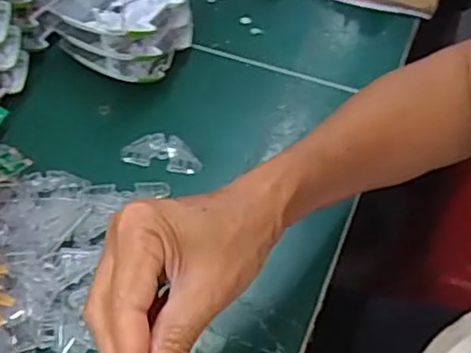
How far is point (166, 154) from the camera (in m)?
0.525
